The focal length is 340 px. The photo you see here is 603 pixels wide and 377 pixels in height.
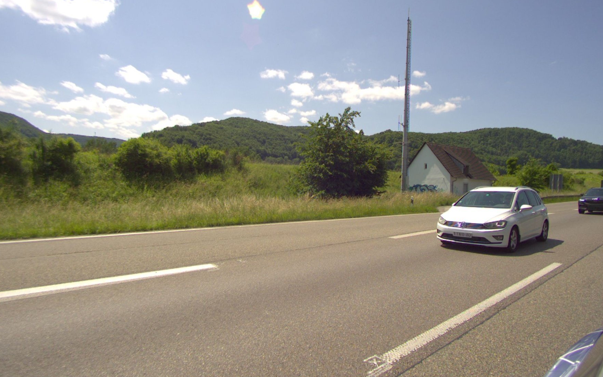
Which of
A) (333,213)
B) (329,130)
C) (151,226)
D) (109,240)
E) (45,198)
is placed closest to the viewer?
(109,240)

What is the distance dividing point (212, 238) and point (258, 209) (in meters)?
5.46

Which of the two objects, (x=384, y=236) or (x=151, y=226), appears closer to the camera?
(x=384, y=236)

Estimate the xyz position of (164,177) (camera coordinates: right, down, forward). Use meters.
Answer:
(-11.07, -0.85, 27.39)

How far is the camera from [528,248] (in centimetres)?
838

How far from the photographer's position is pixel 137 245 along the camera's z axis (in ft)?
28.9

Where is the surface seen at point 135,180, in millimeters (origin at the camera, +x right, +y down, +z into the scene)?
(-12594, -602, 25656)

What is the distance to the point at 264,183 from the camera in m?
33.5

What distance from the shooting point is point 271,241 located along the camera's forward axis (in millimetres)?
9377

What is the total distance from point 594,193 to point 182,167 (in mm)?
29990

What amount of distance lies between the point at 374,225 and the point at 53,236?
10.9m

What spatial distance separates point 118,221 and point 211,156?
20.4 metres

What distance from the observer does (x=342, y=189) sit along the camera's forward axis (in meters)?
28.4

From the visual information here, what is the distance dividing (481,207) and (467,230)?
871 millimetres

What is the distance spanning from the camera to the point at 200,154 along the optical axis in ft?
101

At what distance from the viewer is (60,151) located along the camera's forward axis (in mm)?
23492

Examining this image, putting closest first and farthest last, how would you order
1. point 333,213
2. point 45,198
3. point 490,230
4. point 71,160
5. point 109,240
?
1. point 490,230
2. point 109,240
3. point 333,213
4. point 45,198
5. point 71,160

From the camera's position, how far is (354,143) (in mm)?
29572

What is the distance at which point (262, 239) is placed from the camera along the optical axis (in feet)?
31.7

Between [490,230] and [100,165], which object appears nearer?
[490,230]

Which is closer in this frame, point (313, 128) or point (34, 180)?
point (34, 180)

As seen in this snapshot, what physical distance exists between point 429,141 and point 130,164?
33444mm

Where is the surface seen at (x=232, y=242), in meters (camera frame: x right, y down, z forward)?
(-1.87, 1.40, 9.22)
